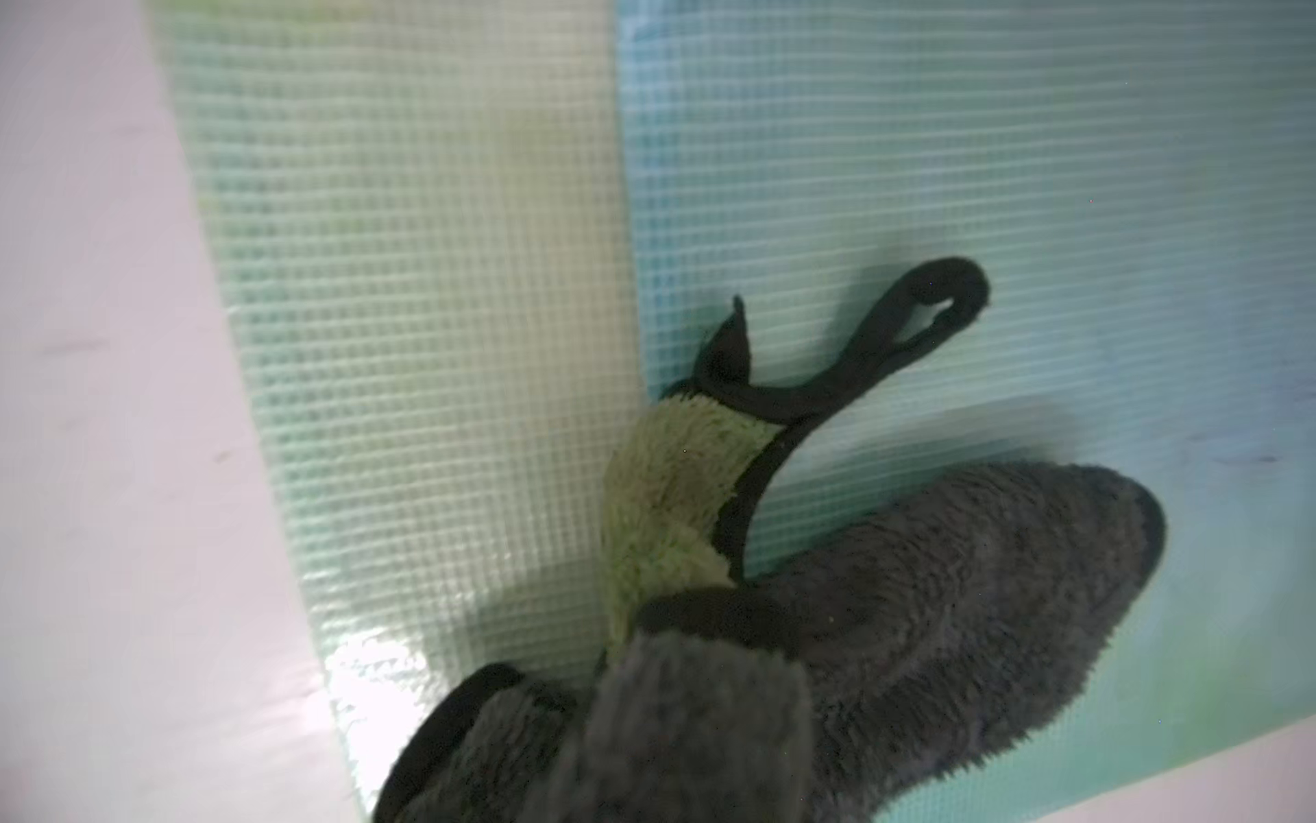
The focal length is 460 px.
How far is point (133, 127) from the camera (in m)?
0.07
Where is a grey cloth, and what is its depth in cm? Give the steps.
Pixel: (1025, 541)
Edge pixels: (896, 502), (1023, 737)
Size in the image = sqrt((1023 - 896)**2 + (737 - 502)**2) = 267 px
True size ~ 6.0 cm
Distance from the camera = focal length * true size / size in the image = 460 * 6.0 / 267 = 10.3 cm
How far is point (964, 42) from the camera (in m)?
0.10
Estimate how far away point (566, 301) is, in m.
0.10
